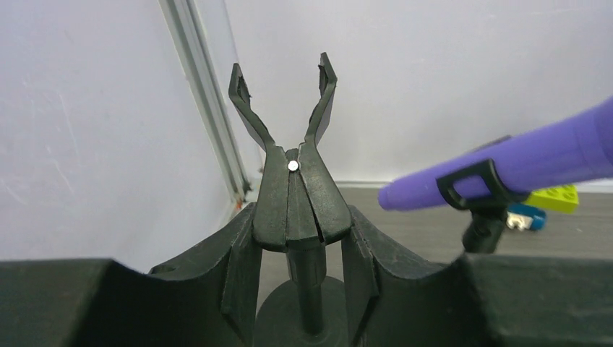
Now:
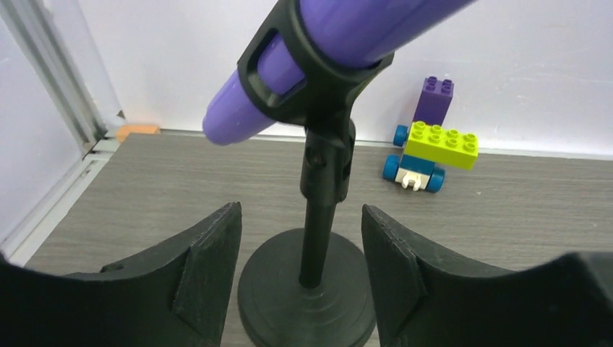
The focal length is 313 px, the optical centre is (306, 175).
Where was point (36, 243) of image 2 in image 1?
hidden
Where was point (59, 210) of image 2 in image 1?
hidden
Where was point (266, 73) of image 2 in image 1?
[460, 189]
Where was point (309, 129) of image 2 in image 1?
[476, 213]
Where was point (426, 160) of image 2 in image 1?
[528, 205]
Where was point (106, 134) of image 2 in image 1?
[250, 186]
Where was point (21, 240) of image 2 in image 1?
hidden
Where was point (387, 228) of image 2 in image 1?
on the gripper
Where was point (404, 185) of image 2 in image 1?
[510, 226]
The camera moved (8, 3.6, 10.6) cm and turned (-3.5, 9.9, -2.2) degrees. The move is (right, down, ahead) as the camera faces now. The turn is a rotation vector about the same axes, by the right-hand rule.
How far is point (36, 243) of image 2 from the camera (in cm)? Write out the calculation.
Match in image 1: hidden, so can't triangulate
Depth: about 27.9 cm
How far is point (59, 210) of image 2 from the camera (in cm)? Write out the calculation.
Match in image 1: hidden, so can't triangulate
Depth: about 30.8 cm
